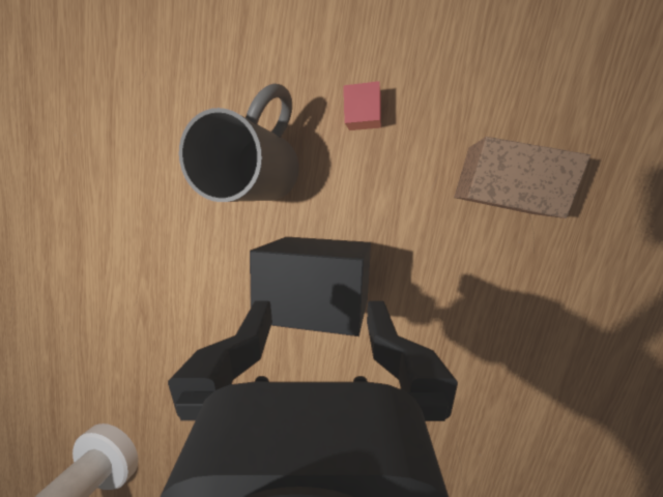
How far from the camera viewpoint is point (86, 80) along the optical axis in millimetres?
329

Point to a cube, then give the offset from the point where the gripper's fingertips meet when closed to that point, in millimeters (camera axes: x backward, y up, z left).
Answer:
[363, 106], offset (-85, 157, -34)

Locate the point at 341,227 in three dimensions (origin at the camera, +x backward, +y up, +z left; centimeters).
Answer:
(-30.1, 2.2, -1.0)

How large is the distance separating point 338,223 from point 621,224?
0.248 meters

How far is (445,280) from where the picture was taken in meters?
0.290

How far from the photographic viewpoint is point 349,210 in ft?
0.973

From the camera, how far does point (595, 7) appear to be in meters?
0.232

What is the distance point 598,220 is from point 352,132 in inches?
9.12

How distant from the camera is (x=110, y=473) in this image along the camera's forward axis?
1.310 ft

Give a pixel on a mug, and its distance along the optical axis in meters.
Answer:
(232, 152), 0.289 meters

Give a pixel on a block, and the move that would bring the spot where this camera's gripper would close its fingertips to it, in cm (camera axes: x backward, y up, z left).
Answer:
(313,283), offset (-6.2, 0.9, 0.7)

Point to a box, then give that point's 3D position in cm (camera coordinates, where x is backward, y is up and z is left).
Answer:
(521, 176), at (-21.6, 5.3, -14.0)

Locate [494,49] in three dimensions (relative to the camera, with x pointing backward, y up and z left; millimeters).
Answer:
(-249, 170, -139)

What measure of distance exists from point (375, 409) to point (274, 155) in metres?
0.202

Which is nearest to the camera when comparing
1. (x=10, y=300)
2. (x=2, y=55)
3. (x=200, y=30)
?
(x=200, y=30)

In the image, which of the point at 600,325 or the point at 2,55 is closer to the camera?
the point at 600,325

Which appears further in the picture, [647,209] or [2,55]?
[2,55]

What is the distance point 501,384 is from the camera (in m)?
0.297

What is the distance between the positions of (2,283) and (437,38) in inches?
24.27

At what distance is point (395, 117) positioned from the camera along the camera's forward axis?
274mm

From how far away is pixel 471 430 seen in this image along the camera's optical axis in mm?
311
